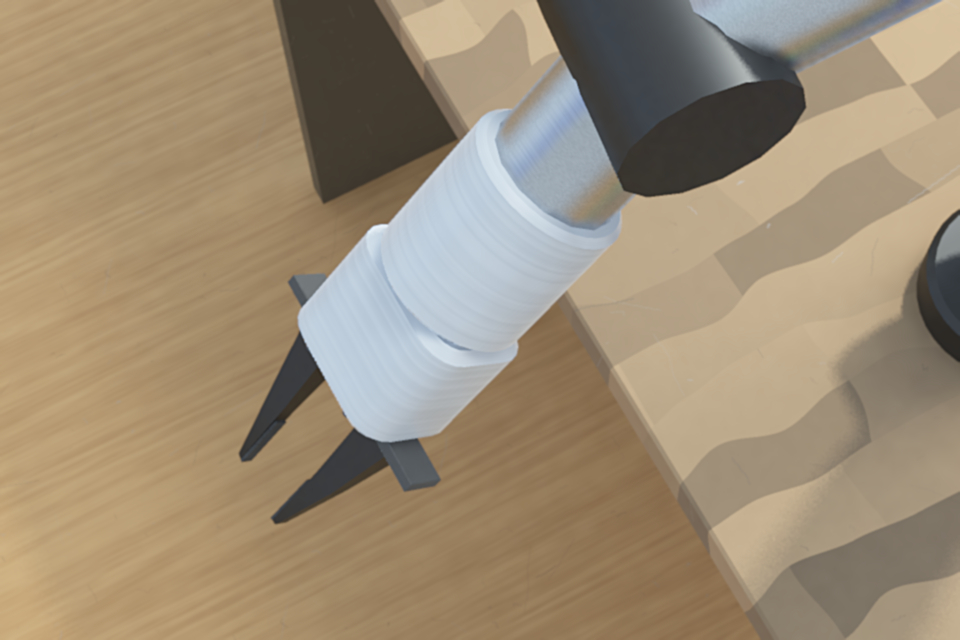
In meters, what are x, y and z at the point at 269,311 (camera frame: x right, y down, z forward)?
(-0.189, -0.008, 1.688)

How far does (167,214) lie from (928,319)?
899mm

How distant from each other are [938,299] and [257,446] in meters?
0.375

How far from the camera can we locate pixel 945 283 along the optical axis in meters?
0.990

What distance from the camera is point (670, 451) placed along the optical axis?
3.259ft

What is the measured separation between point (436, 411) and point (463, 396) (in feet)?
0.042

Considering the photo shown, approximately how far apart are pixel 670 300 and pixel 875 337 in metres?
0.112

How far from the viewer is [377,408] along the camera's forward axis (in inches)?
30.04

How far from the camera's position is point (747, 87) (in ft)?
2.119

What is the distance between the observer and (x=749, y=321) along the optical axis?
1.021 meters

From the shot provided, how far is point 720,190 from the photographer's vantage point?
105.2 centimetres

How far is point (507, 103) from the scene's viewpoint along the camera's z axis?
1076mm

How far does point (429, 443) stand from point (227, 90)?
40.4 cm

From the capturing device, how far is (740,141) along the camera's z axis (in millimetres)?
684

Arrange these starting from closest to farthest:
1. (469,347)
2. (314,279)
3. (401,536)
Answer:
(469,347), (314,279), (401,536)

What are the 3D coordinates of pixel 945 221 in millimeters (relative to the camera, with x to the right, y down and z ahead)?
(250, -53, 1008)

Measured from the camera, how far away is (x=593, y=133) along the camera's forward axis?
683mm

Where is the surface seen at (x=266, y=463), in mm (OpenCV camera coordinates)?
(-186, 125, 1633)

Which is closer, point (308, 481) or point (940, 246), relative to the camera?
point (308, 481)

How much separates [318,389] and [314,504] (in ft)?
2.736

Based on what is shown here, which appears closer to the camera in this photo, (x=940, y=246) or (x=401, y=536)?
(x=940, y=246)

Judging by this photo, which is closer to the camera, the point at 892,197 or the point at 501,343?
the point at 501,343

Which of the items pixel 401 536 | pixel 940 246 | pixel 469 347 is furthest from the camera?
pixel 401 536
